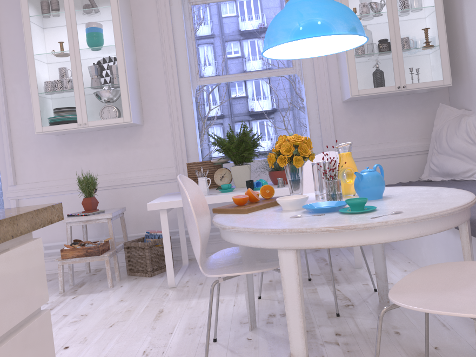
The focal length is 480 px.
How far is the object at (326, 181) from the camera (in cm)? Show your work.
Edges: (328, 157), (334, 200)
Real size: about 21.6 cm
Apparent size = sqrt((334 - 328)^2 + (200 - 157)^2) = 43 px
Depth = focal length * real size / apparent size = 480 * 21.6 / 43 = 241.1 cm
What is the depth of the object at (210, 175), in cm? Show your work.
Edges: (186, 167), (222, 167)
Real size: about 29.7 cm
Apparent size = 222 - 186 = 36 px
Depth = focal length * real size / apparent size = 480 * 29.7 / 36 = 396.0 cm
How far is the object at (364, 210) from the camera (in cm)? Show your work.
Edges: (338, 211), (376, 208)
Real size: about 14.8 cm
Apparent size = sqrt((376 - 338)^2 + (211 - 208)^2) = 38 px
Depth = focal length * real size / apparent size = 480 * 14.8 / 38 = 186.9 cm
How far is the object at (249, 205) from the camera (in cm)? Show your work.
Edges: (213, 212), (277, 202)
Real size: about 32.0 cm
Apparent size = sqrt((277 - 213)^2 + (212 - 202)^2) = 65 px
Depth = focal length * real size / apparent size = 480 * 32.0 / 65 = 236.3 cm
